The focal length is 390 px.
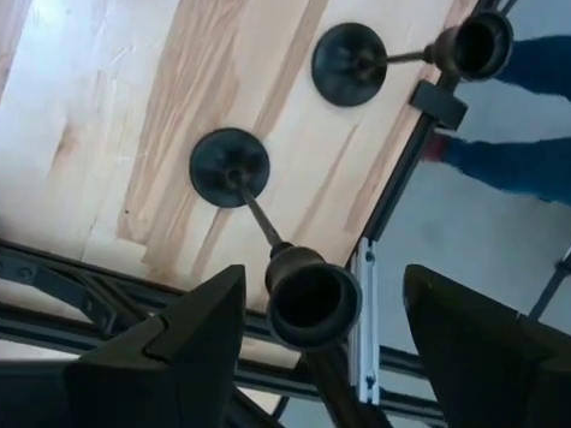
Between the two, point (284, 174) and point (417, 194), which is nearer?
point (284, 174)

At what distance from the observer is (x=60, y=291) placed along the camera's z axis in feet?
0.993

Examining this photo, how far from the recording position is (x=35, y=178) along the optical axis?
31.0 cm

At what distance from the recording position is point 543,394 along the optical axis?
56mm

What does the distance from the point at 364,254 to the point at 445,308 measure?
0.319m

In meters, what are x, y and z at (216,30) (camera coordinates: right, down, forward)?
(-0.056, -0.149, 0.319)

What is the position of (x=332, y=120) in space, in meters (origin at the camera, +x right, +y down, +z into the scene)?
(0.044, -0.087, 0.366)

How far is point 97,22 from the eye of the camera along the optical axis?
29.5 centimetres

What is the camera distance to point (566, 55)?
78.4 cm

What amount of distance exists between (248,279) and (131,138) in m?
0.166

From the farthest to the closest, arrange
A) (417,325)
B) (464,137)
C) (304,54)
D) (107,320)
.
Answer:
1. (464,137)
2. (304,54)
3. (107,320)
4. (417,325)

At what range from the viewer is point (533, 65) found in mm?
869

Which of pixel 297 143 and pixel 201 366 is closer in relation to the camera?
pixel 201 366

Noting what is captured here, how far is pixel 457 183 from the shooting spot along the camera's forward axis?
1.311 m

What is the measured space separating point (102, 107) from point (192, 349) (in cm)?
29.7

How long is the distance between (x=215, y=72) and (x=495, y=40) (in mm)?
213

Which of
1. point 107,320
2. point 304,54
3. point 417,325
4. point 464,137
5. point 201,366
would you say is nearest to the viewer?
point 201,366

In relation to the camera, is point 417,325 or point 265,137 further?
point 265,137

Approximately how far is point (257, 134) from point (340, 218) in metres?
0.119

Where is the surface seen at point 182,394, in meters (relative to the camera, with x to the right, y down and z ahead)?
(-0.016, 0.029, 0.062)

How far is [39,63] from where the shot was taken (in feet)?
0.955

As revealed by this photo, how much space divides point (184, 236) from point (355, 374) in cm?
19.7

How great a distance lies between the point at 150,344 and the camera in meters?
0.063
